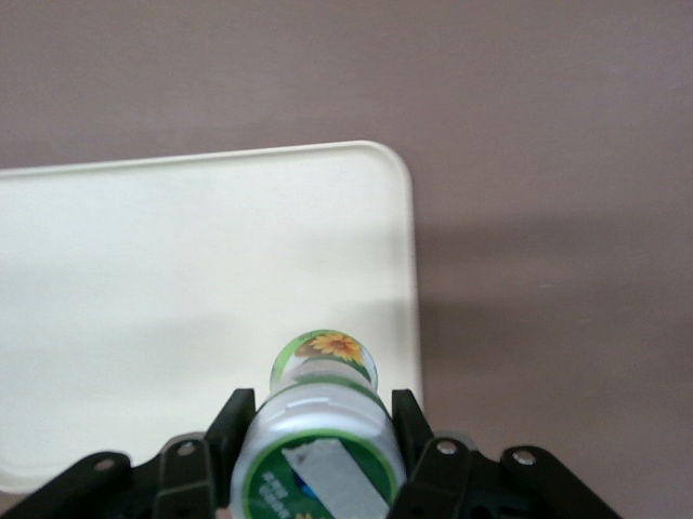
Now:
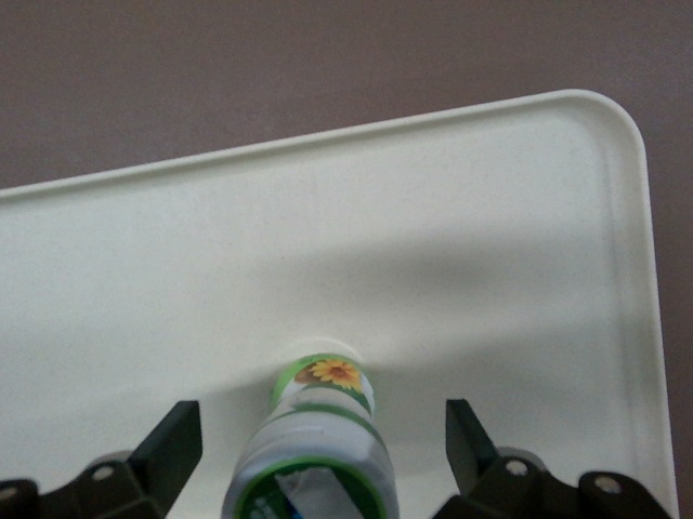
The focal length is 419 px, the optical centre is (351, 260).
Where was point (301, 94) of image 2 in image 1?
[203, 126]
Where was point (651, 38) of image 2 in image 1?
[425, 112]
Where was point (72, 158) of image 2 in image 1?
[59, 152]
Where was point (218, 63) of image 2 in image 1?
[152, 101]
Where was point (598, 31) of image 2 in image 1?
[392, 104]
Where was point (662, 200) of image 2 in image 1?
[427, 214]
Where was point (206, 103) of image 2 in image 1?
[144, 126]
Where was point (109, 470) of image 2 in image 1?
on the gripper
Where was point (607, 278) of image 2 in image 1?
[388, 259]
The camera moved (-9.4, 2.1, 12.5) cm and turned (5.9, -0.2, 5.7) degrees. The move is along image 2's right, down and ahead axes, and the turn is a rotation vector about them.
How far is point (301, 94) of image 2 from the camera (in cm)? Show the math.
In image 1: (203, 126)
Lens distortion: small
With the camera's turn undone = (203, 126) rotated by (-5.9, 0.2, -5.7) degrees = (198, 187)
Parallax in x = 198 - 301 = -103 px
Pixels from centre = 198 - 351 = -153 px
Depth = (focal length * move right - pixels from centre * move ahead) / parallax = (419 * (-9.4) - (-153) * 12.5) / (-103) = (-3938.6 - (-1912.5)) / (-103) = -2026.1 / (-103) = 19.7 cm
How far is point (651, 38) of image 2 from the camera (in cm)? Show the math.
In image 1: (425, 112)
Lens distortion: small
With the camera's turn undone = (425, 112) rotated by (-5.9, 0.2, -5.7) degrees = (412, 152)
Parallax in x = 412 - 651 = -239 px
Pixels from centre = 412 - 351 = 61 px
Depth = (focal length * move right - pixels from centre * move ahead) / parallax = (419 * (-9.4) - 61 * 12.5) / (-239) = (-3938.6 - 762.5) / (-239) = -4701.1 / (-239) = 19.7 cm
